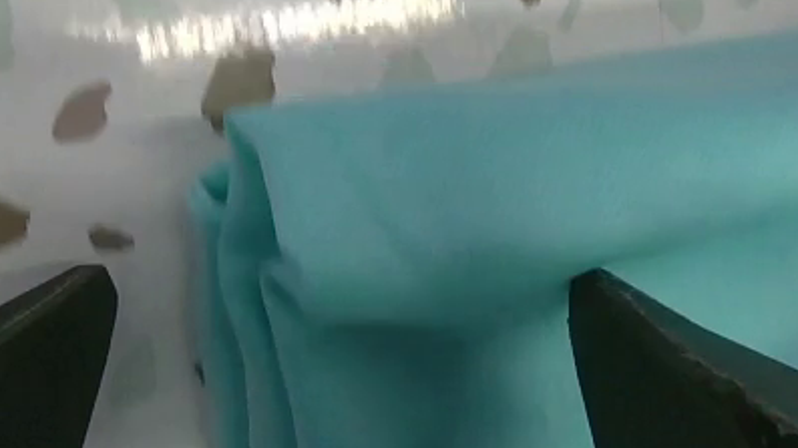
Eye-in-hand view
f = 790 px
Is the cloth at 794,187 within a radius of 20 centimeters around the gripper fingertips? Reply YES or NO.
YES.

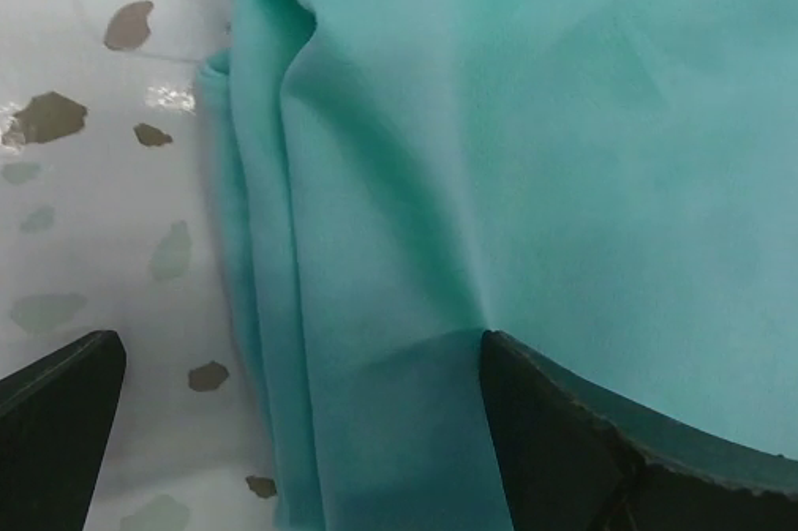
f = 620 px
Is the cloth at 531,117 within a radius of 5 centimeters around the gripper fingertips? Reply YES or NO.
NO.

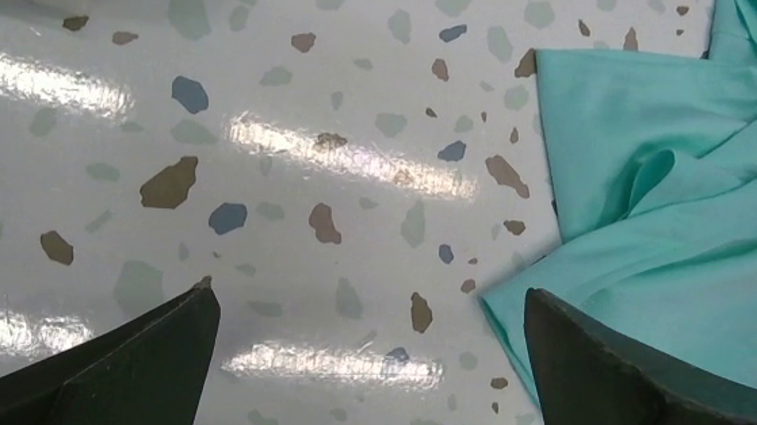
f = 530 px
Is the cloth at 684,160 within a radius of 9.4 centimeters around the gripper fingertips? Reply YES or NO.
NO.

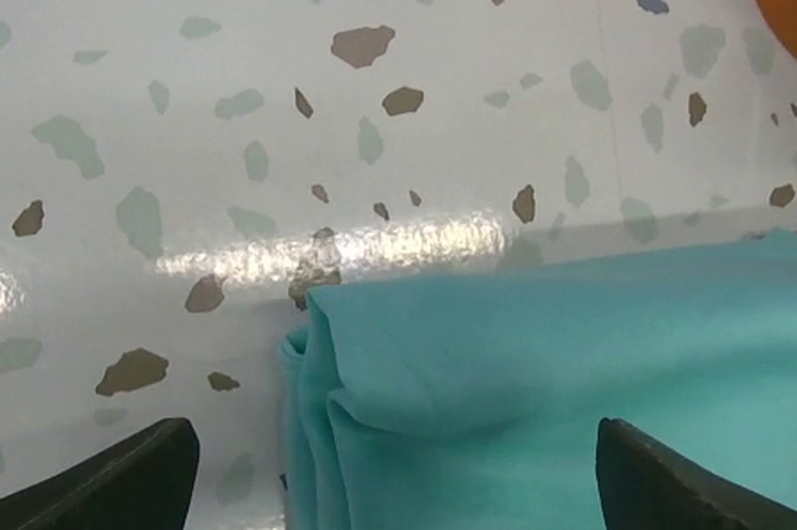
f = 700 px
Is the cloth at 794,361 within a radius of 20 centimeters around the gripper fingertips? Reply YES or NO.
YES.

